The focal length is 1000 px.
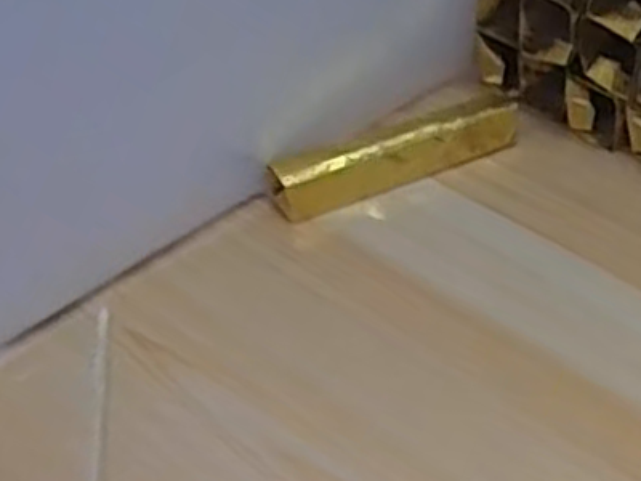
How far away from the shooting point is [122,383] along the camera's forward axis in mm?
350

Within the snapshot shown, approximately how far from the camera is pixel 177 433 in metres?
0.329

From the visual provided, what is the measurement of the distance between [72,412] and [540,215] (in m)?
0.197

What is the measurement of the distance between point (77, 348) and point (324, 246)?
0.101 metres

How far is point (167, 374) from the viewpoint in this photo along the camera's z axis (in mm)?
352

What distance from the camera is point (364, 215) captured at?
41.6cm

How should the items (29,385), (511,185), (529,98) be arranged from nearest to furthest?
(29,385)
(511,185)
(529,98)

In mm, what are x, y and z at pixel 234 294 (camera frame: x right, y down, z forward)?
(-31, 21, 382)

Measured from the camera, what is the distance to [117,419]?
0.338m

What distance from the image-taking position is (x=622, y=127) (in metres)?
0.429

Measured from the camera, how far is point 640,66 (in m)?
0.409

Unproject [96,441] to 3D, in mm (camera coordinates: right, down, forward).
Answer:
(-71, 65, 331)

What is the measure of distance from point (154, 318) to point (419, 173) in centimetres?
12.8

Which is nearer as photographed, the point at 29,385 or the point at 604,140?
the point at 29,385

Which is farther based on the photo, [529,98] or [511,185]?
[529,98]

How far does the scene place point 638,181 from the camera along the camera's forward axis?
0.423m

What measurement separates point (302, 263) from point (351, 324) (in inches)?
1.67

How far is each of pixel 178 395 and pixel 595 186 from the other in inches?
7.81

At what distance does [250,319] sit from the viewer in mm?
370

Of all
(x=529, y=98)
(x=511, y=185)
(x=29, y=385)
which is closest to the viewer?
(x=29, y=385)

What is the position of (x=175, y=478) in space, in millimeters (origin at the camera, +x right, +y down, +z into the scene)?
(-45, 74, 314)

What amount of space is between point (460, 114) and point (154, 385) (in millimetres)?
179
